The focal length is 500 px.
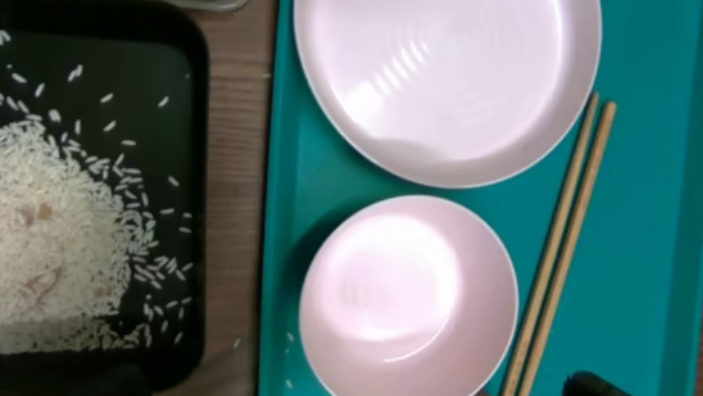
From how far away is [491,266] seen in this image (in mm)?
279

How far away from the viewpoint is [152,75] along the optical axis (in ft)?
0.877

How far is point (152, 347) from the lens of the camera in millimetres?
274

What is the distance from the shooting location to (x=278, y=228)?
28.1 centimetres

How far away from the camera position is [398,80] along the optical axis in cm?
29.2

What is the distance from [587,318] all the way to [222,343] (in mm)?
241

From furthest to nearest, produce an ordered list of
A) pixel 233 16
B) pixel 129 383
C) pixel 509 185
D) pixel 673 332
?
pixel 673 332, pixel 509 185, pixel 233 16, pixel 129 383

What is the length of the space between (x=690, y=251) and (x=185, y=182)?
0.339m

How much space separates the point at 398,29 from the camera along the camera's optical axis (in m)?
0.290

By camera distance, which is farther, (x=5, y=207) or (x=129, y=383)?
(x=5, y=207)

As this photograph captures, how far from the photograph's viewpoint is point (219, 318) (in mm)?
283

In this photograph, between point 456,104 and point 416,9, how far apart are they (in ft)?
0.196

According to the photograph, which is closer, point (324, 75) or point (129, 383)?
point (129, 383)

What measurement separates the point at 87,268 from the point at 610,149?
1.080ft

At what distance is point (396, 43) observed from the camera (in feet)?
0.953

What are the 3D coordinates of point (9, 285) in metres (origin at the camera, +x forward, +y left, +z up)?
(0.253, 0.175, -0.045)

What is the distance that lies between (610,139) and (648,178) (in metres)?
0.042

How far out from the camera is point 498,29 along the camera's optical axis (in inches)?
11.97

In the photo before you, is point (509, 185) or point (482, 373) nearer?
point (482, 373)

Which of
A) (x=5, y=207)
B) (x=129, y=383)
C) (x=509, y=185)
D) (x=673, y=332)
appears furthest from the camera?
(x=673, y=332)

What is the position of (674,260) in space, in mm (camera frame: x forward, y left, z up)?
(347, -230, -45)

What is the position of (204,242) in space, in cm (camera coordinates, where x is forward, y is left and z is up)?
(26.3, 7.8, -2.4)

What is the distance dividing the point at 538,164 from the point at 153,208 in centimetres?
23.6
